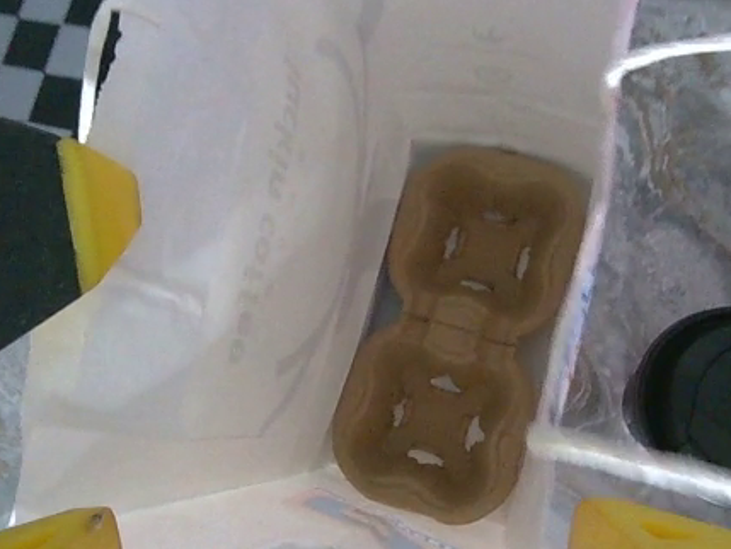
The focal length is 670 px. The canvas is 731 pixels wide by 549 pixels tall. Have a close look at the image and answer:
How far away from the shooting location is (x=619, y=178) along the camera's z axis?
43.5 cm

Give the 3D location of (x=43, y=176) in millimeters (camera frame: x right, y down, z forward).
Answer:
(-69, -21, 139)

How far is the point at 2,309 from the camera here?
0.134m

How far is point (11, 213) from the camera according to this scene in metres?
0.134

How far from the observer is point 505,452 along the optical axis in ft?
1.086

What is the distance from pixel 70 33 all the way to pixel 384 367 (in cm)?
35.1

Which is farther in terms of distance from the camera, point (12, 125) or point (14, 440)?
point (14, 440)

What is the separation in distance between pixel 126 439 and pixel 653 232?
0.351m

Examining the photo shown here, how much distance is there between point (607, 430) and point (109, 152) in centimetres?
34.0

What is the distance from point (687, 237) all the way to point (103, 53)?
1.206 ft

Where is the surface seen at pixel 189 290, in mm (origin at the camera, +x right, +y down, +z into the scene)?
(-55, 5, 206)

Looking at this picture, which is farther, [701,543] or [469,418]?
[469,418]

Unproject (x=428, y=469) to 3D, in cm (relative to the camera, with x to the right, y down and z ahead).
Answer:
(3.2, 9.9, 33.7)

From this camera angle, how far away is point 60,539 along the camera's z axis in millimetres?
78

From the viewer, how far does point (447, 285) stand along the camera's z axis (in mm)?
347

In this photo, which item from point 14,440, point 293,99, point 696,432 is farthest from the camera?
point 14,440

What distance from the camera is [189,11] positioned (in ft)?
0.629

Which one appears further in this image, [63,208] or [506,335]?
[506,335]

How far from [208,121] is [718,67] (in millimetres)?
373

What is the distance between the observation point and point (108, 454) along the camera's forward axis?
0.605 feet

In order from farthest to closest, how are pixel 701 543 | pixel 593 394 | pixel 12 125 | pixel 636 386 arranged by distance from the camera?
pixel 593 394 > pixel 636 386 > pixel 12 125 > pixel 701 543

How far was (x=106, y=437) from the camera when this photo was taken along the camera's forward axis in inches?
7.18

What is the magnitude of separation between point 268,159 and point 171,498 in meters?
0.121
